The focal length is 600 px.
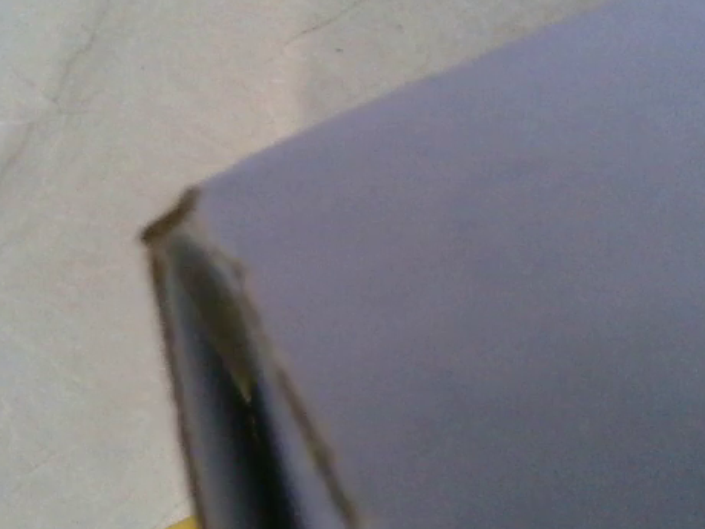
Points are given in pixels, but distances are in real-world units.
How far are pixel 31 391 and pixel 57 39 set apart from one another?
0.11 m

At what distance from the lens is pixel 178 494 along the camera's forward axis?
0.546 ft

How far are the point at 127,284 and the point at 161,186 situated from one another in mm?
32

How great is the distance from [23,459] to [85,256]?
0.204 ft

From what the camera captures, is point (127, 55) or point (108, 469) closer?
point (108, 469)

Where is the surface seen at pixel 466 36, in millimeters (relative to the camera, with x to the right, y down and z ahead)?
(36, -72, 198)

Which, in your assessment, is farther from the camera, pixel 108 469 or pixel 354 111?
pixel 354 111

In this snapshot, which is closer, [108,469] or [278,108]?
[108,469]

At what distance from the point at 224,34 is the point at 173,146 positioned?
4.0cm

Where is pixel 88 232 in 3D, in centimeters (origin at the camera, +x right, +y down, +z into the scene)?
(-8.1, -1.0, 17.8)

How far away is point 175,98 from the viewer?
18.8 centimetres

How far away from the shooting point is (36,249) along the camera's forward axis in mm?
176

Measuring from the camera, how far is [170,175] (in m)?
0.18

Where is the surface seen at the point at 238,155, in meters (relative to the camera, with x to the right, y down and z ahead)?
(-0.035, -0.034, 0.186)

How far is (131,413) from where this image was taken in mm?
169

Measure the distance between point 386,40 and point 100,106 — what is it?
93mm

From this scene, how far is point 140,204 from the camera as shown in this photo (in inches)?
7.12

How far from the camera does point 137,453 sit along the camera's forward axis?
0.549 ft

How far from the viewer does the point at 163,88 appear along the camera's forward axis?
0.19 m

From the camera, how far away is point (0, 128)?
0.598 feet

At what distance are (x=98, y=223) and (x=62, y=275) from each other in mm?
19
